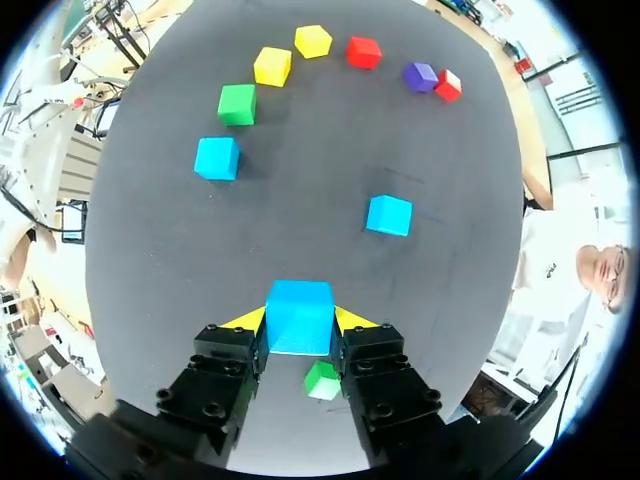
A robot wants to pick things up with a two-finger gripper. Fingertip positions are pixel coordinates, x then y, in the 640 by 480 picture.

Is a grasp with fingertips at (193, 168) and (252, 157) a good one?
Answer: Yes

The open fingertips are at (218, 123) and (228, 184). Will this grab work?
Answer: No

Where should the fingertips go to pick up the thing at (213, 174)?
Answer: [[191, 155], [257, 149]]

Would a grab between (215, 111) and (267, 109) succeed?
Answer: Yes

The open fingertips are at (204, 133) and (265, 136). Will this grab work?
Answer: No

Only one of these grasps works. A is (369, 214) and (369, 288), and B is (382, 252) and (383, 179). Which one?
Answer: B

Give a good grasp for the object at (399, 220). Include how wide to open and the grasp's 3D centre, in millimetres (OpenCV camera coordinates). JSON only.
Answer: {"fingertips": [[345, 217], [418, 217]], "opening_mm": 79, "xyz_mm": [73, -15, 188]}

